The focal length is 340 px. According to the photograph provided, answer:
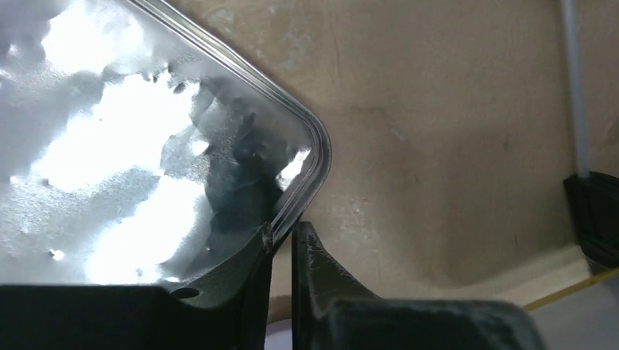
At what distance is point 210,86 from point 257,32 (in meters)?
0.028

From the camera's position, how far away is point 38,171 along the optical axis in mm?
137

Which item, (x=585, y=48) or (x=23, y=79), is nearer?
(x=23, y=79)

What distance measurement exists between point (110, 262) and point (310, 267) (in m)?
0.106

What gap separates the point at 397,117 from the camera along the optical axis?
0.150m

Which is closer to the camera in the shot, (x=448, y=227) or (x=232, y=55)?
(x=232, y=55)

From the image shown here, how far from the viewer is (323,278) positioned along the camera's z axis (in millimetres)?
86

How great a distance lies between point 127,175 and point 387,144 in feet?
0.368

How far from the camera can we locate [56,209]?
0.466 ft

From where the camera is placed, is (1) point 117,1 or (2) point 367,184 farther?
(2) point 367,184

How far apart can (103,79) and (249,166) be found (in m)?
0.066

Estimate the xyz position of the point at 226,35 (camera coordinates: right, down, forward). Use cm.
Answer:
(-3.3, -5.5, 13.3)

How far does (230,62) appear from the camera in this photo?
0.135 m

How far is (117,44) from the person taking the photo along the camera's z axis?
0.128 metres

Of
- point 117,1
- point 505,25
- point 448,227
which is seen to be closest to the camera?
point 117,1

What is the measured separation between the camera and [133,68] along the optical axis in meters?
0.131

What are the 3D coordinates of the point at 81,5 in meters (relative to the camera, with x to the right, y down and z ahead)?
(-0.084, -0.062, 0.123)

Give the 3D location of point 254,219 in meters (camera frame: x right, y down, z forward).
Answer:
(-0.025, 0.020, 0.153)

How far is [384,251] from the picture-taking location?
0.167 metres

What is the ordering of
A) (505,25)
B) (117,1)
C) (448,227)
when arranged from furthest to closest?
(448,227) > (505,25) > (117,1)

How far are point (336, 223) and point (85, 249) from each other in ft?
0.367

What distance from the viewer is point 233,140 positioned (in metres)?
0.143

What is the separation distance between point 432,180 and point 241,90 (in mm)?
96
